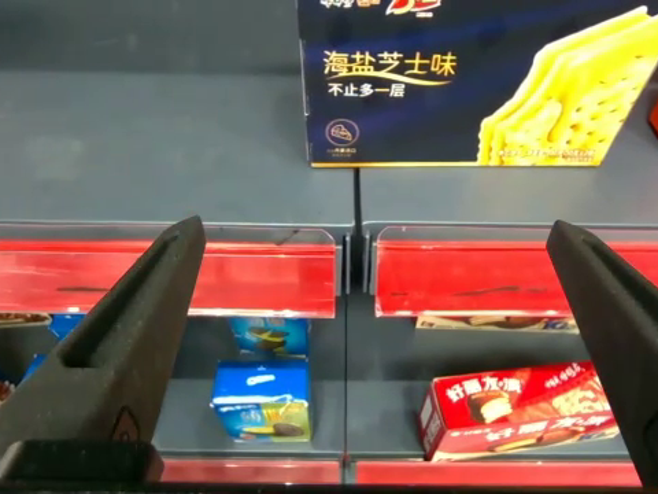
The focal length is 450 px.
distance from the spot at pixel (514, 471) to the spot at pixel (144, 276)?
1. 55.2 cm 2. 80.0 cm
1
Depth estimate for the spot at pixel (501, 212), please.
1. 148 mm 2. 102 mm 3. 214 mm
3
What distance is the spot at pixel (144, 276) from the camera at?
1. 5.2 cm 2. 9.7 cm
2
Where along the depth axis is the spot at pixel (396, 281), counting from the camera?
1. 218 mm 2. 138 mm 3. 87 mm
1
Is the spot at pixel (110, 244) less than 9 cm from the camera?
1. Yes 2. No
2
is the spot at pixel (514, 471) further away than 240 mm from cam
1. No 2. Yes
2
